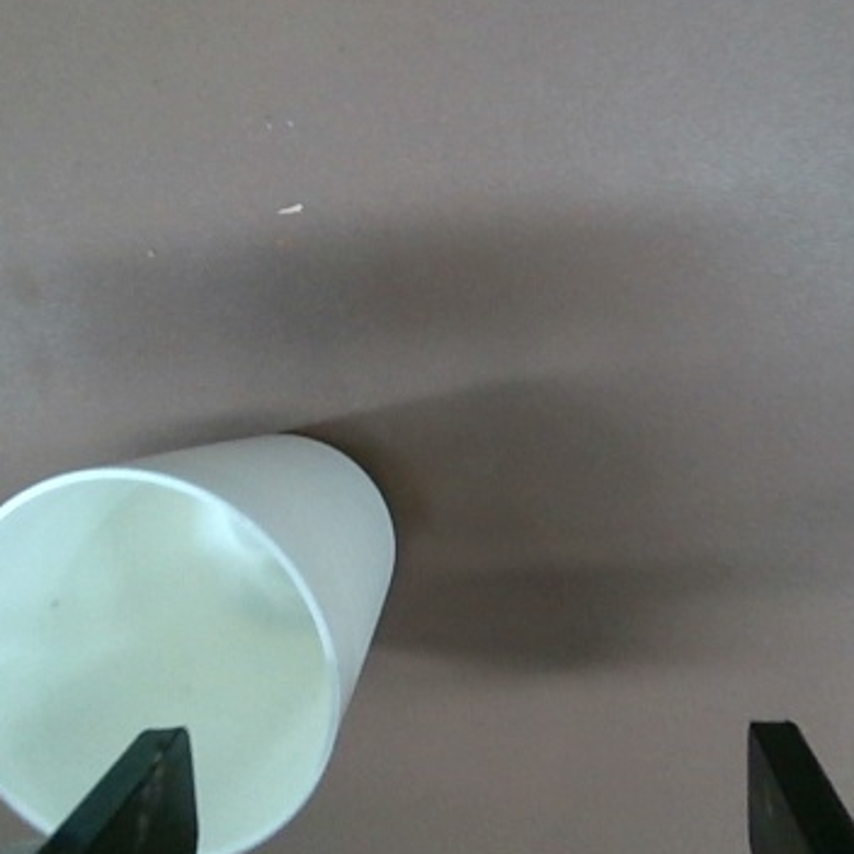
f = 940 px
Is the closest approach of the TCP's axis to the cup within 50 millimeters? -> no
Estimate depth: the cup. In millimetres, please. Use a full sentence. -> The cup lies at roughly 244 millimeters from the camera.
